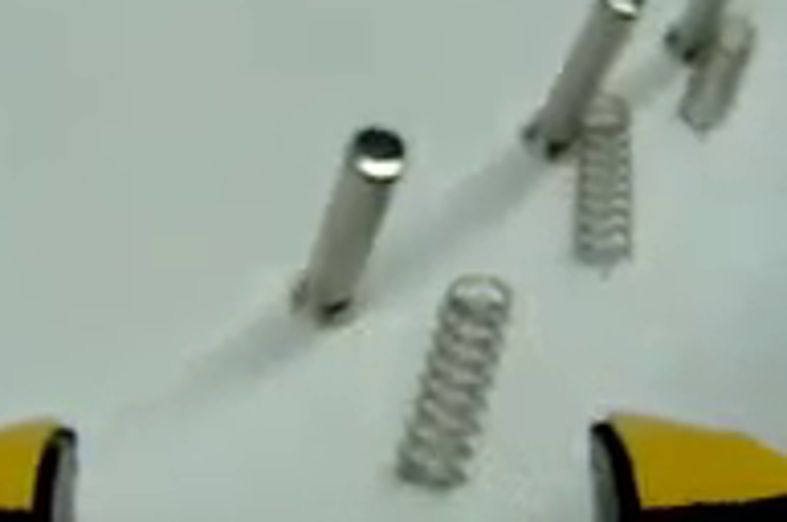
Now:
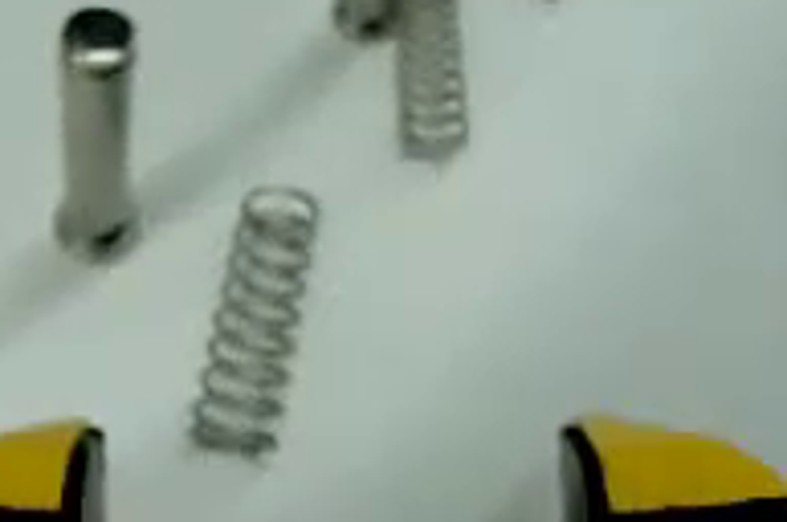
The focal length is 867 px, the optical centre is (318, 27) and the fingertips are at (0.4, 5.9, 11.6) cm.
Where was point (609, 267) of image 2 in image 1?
[737, 360]
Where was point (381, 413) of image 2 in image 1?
[546, 464]
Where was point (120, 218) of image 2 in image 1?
[350, 292]
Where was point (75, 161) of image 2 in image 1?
[327, 243]
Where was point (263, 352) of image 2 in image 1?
[460, 408]
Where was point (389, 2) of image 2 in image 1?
[573, 129]
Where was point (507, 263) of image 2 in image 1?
[655, 352]
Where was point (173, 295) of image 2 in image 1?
[383, 357]
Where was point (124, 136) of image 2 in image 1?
[376, 230]
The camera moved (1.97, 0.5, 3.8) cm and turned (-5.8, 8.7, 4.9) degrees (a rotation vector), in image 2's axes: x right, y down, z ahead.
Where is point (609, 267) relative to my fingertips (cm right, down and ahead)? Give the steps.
Match in image 1: (737, 360)
Lens distortion: too large to triangulate
Depth ≈ 18.3 cm
Right of the camera ≈ 6.6 cm
Down from the camera ≈ 5.4 cm
From the fingertips = (right, down, depth) - fingertips = (6.6, 5.4, 18.3) - (0.4, 5.9, 11.6) = (6.2, -0.5, 6.7) cm
Would the fingertips close on that exact spot? no
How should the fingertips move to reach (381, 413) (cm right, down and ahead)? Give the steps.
Match in image 1: (546, 464)
Lens distortion: too large to triangulate
Depth ≈ 15.1 cm
Right of the camera ≈ 1.2 cm
Down from the camera ≈ 7.3 cm
From the fingertips = (right, down, depth) - fingertips = (1.2, 7.3, 15.1) - (0.4, 5.9, 11.6) = (0.8, 1.4, 3.5) cm
Would the fingertips close on that exact spot? no
